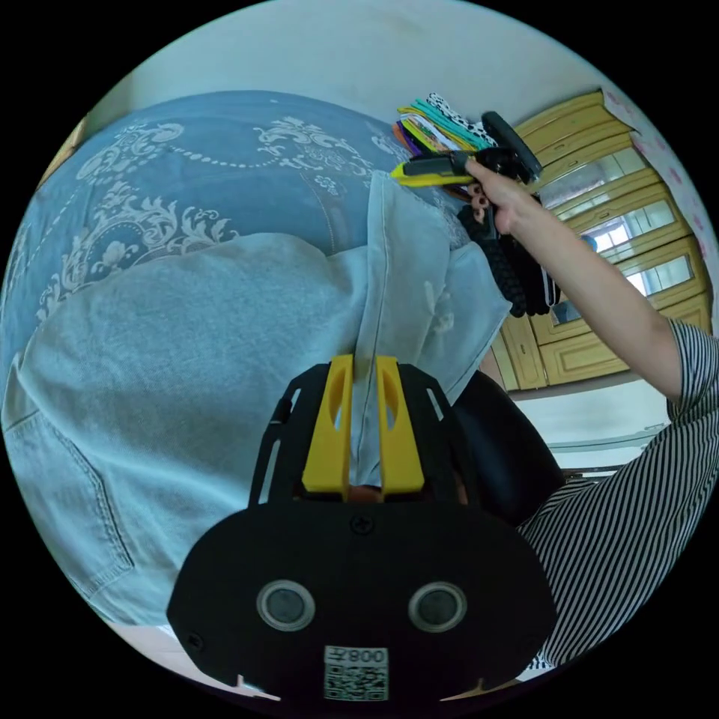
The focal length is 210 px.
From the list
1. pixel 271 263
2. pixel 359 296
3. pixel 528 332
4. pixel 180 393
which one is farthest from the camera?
pixel 528 332

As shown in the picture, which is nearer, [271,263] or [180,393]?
[180,393]

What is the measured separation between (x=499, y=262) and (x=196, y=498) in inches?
42.45

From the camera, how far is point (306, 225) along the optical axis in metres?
0.34

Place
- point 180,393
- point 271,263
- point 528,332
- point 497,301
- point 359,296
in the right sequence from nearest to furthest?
point 180,393 → point 271,263 → point 359,296 → point 497,301 → point 528,332

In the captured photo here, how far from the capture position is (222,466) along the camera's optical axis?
0.562 feet

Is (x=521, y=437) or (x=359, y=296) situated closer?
(x=359, y=296)

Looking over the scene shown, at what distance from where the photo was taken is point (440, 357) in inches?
15.77

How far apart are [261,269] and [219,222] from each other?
0.18 m

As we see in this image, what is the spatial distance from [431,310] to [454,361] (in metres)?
0.12

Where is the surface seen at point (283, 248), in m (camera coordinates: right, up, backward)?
(-0.100, 0.149, -0.231)

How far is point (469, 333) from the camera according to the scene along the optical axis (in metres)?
0.49

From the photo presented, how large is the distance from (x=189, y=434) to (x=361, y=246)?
39.0cm

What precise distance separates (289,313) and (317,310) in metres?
0.04

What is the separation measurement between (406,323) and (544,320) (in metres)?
2.13

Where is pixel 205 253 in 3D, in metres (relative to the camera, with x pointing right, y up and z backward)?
(-0.163, 0.117, -0.163)

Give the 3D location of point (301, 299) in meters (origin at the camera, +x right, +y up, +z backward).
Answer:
(-0.079, 0.085, -0.257)

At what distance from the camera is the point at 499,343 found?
6.899 ft

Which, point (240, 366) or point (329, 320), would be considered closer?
point (240, 366)

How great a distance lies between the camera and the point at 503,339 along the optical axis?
6.754 ft

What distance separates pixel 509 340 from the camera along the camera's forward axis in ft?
6.59

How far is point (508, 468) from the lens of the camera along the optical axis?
0.43m

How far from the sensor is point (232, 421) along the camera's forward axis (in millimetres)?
189
